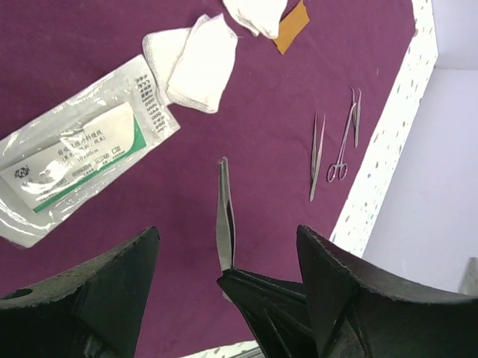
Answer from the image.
> how much to nudge the hand left or right for the small brown strip at column 296, row 20
Measure in cm. Spell it out.
right by six centimetres
> Tell me the gap between the fingertips and the purple cloth at column 60, row 44. Measure in cm. Spell it out.
thirteen centimetres
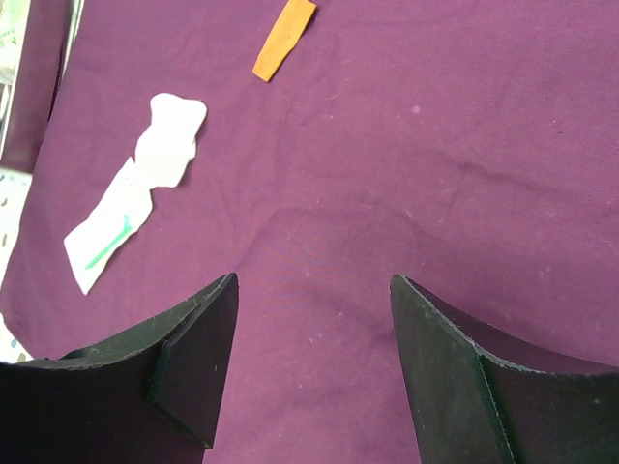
> Tell me the gap between the fingertips and the orange strip at column 293, row 19. Measure in cm. Spell it out.
nineteen centimetres
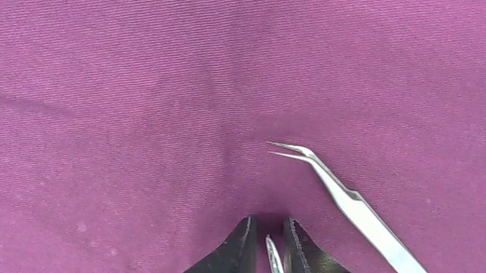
> Tell me the gap between the fingertips and the purple cloth at column 133, row 77. Measure in cm. Spell it out.
eight centimetres
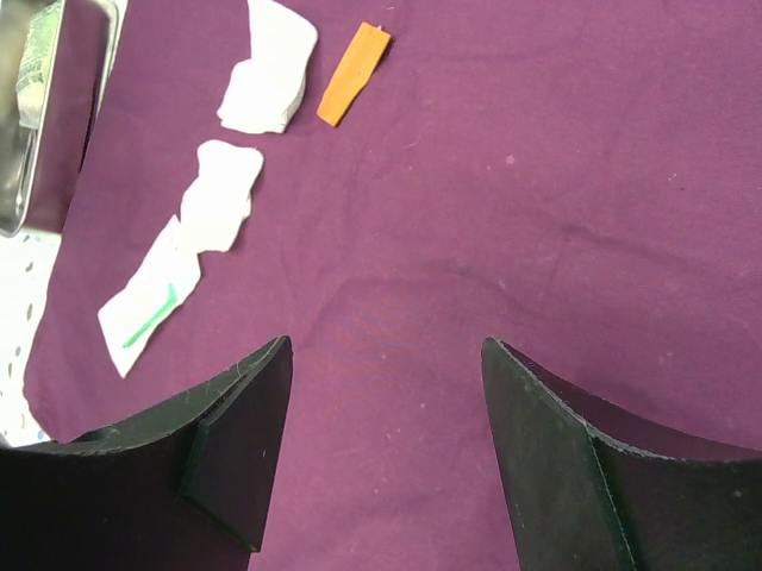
> Tell me the gap between the fingertips and the orange strip at column 369, row 44. Measure in cm. Spell it out.
nineteen centimetres
